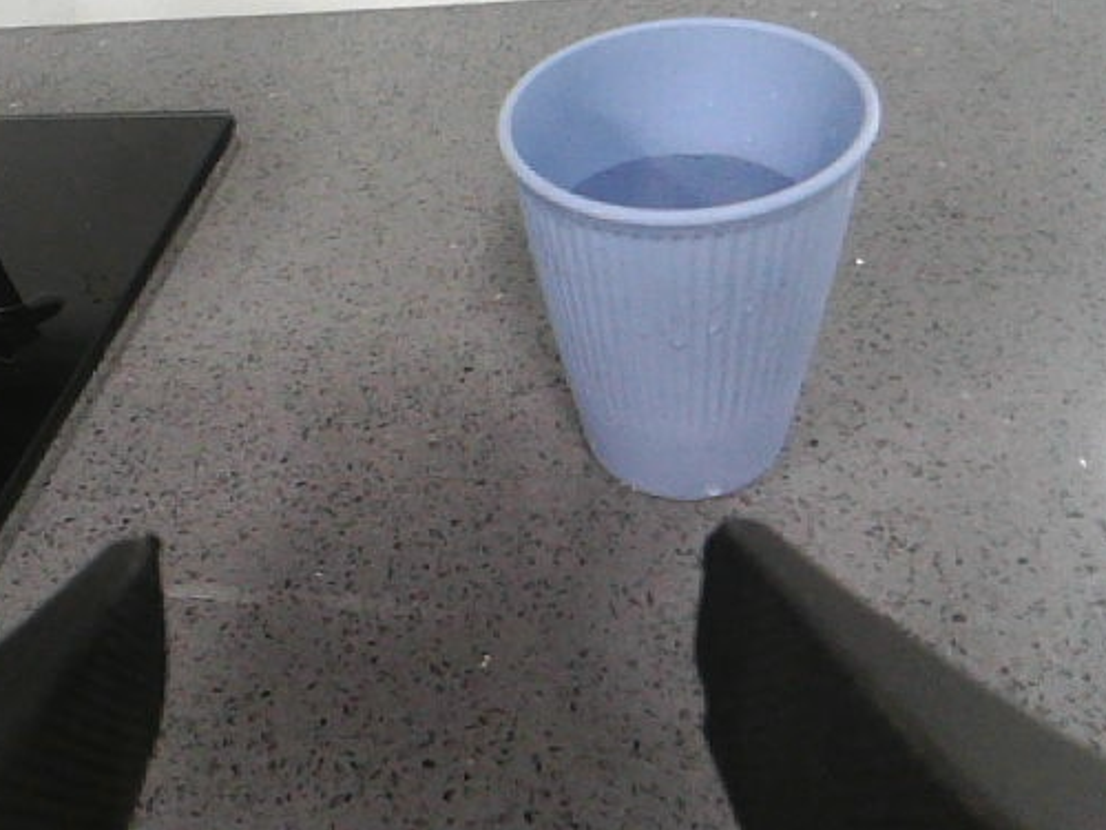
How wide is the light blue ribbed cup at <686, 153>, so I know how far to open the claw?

Width-wise, the light blue ribbed cup at <686, 153> comes in at 7.2cm.

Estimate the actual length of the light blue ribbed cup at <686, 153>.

The true length of the light blue ribbed cup at <686, 153>, not its pixel size, is 11.7cm.

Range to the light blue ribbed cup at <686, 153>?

Looking through the camera, the light blue ribbed cup at <686, 153> is about 28.7cm away.

